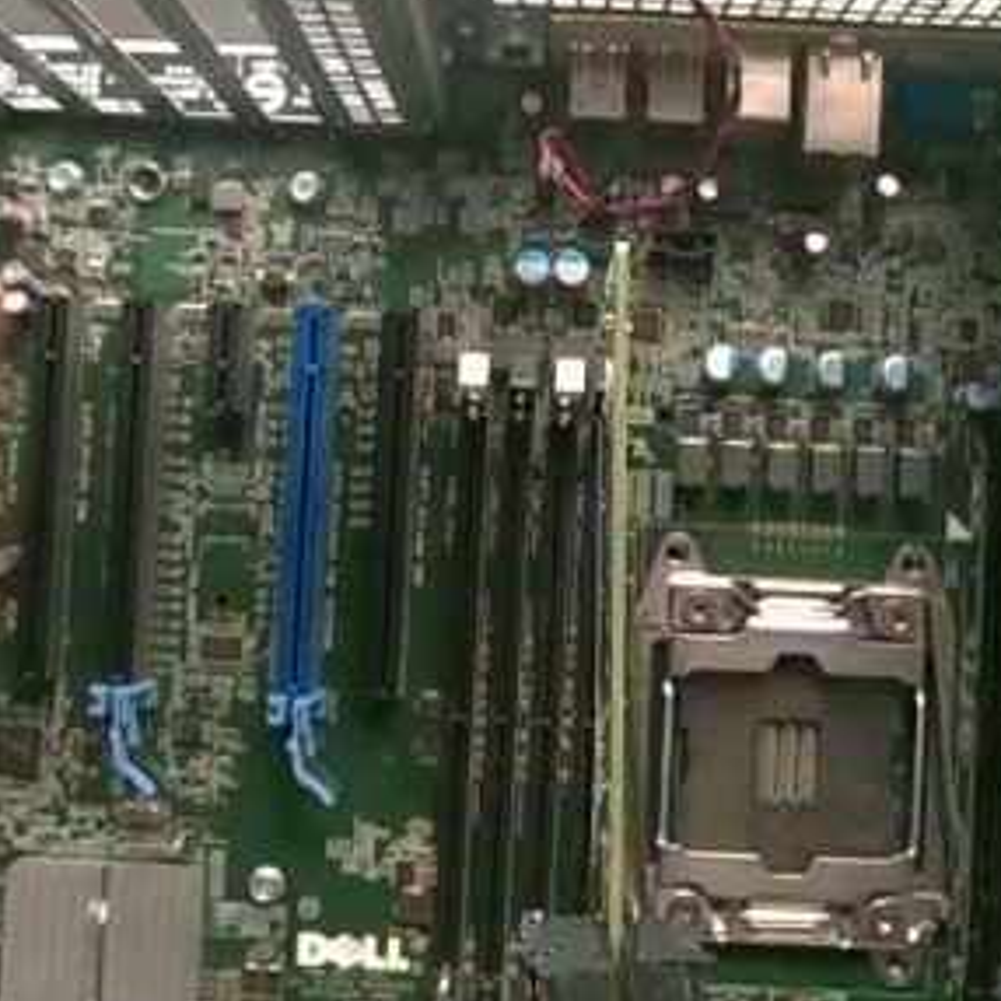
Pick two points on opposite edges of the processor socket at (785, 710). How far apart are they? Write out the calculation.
Real size ~ 8.5 cm
Endpoints: (778, 580), (800, 947)
Size in the image = sqrt((800 - 778)**2 + (947 - 580)**2) = 368 px
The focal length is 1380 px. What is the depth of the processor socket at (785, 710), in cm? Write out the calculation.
Distance from the camera = focal length * real size / size in the image = 1380 * 8.5 / 368 = 31.9 cm
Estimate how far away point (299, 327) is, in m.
0.325
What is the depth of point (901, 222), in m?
0.333
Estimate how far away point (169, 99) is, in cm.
31.0
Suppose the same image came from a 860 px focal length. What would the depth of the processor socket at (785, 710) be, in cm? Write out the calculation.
Distance from the camera = focal length * real size / size in the image = 860 * 8.5 / 368 = 19.9 cm
